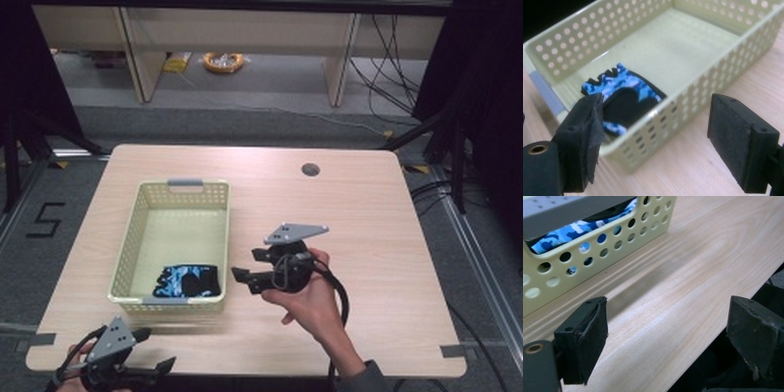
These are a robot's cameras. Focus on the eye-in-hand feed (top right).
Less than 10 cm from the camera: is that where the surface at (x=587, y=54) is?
no
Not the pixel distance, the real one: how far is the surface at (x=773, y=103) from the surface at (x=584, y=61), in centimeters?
Straight line: 27.1 cm.
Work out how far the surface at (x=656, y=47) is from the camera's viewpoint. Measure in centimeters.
The camera is 34.5 cm from the surface at (x=656, y=47).
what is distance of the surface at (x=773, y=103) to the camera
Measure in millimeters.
Estimated at 261 mm.
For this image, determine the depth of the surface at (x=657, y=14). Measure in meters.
That's 0.390 m.
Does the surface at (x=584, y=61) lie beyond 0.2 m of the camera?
yes
